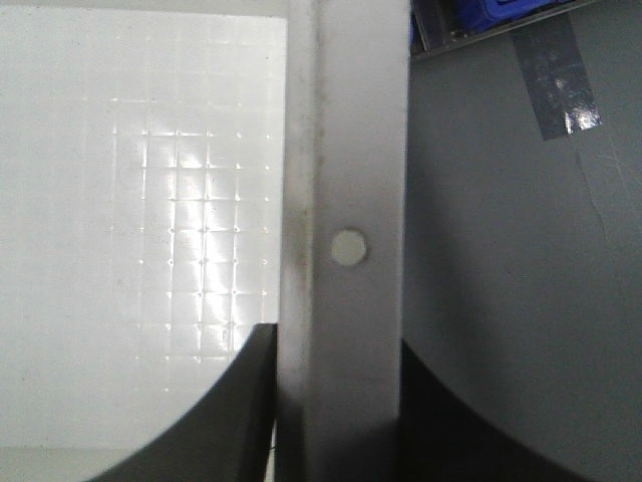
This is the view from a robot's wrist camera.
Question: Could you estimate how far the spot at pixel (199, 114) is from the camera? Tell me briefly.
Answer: I'd estimate 53 centimeters.

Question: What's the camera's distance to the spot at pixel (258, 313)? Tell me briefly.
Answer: Roughly 57 centimeters from the viewpoint.

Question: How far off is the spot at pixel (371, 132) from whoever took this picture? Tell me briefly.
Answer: It's about 7 centimeters away.

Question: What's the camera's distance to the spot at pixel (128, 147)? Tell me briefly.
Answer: 49 centimeters or so.

